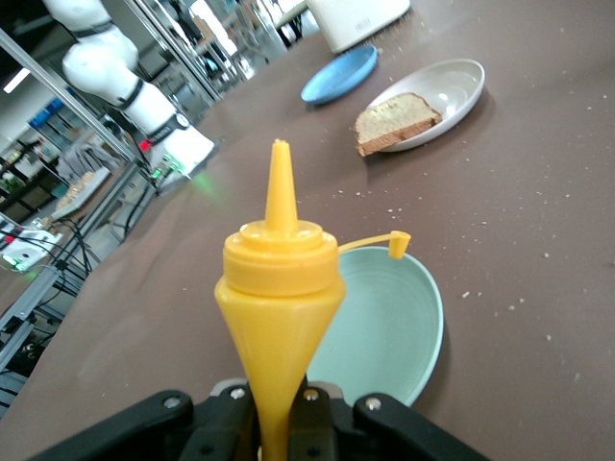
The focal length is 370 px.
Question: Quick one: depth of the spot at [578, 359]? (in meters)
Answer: 0.241 meters from the camera.

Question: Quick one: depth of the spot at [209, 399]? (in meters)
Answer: 0.116 meters from the camera.

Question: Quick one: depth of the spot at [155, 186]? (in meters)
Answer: 1.124 meters from the camera.

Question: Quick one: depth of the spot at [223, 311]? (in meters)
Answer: 0.116 meters from the camera.

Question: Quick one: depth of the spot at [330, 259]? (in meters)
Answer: 0.115 meters from the camera.

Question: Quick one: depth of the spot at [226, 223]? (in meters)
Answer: 0.702 meters from the camera.

